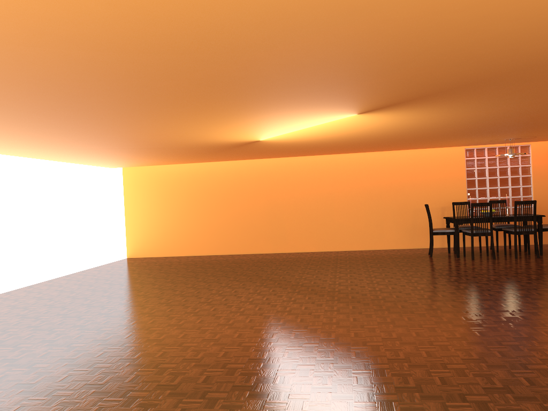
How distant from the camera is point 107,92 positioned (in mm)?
3037

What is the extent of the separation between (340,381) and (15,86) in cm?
249

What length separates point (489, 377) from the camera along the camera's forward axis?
8.11 feet

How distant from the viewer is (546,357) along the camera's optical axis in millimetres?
2709

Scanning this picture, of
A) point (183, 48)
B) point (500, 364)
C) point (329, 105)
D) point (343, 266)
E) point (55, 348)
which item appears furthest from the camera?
point (343, 266)

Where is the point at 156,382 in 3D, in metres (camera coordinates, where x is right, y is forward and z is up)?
(-0.65, 2.63, -0.98)

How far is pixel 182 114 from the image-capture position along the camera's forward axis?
3.90m

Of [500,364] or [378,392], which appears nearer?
[378,392]

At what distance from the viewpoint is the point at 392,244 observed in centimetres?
845

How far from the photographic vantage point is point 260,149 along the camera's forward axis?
682 centimetres

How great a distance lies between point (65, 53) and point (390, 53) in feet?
5.29

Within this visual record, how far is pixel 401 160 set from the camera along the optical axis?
8.41m

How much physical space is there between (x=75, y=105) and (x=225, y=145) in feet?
9.52

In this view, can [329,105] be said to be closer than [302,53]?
No

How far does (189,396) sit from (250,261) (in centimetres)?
526

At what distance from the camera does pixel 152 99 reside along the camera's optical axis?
3.30m

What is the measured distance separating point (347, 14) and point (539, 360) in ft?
7.11

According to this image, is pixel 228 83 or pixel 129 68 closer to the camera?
pixel 129 68

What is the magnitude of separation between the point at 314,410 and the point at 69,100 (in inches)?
98.3

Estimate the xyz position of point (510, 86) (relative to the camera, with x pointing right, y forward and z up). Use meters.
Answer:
(1.71, 3.43, 0.86)

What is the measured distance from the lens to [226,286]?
18.1 ft

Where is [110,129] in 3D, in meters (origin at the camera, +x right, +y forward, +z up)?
(-1.53, 4.44, 0.71)

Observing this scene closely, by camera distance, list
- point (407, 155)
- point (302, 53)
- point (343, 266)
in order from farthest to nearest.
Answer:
point (407, 155) → point (343, 266) → point (302, 53)
